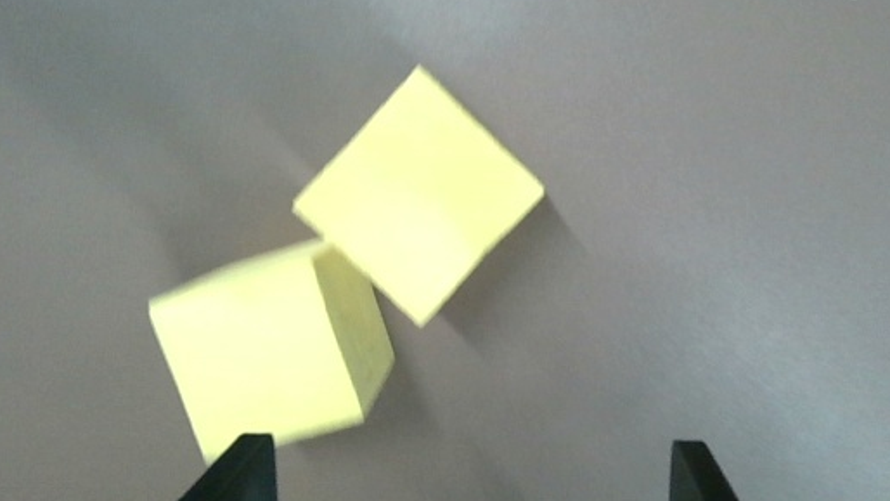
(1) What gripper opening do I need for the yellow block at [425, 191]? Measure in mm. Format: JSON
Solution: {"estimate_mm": 59}
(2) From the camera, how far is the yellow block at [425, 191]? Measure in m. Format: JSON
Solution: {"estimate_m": 0.226}
